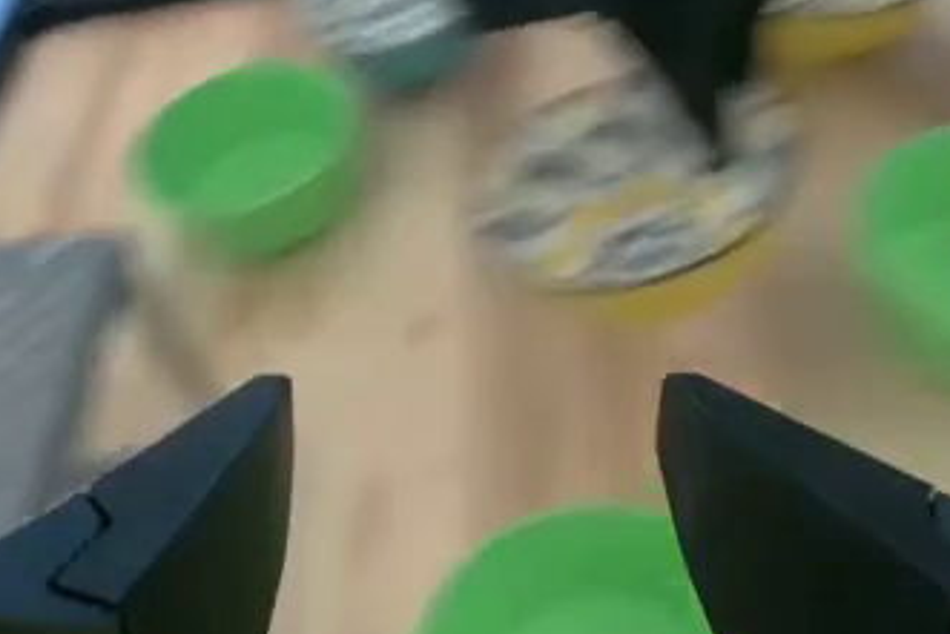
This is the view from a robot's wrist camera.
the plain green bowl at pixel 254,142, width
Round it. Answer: approximately 12 centimeters
